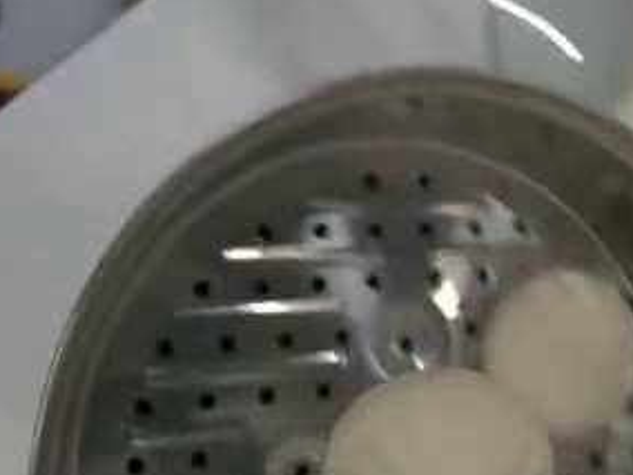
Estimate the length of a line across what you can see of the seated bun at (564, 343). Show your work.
Real span ≈ 7.2 cm
Endpoints: (512, 290), (627, 406)
Apparent span = √((627 − 512)² + (406 − 290)²) = 163 px
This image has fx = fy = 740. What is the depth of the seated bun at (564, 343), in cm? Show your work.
Distance = focal length × real span ÷ apparent span = 740 × 7.2 ÷ 163 = 32.7 cm
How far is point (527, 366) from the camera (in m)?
0.32
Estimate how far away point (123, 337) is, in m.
0.29
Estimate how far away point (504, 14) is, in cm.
52.1
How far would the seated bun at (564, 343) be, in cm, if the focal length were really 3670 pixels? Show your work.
Distance = focal length × real span ÷ apparent span = 3670 × 7.2 ÷ 163 = 162.1 cm
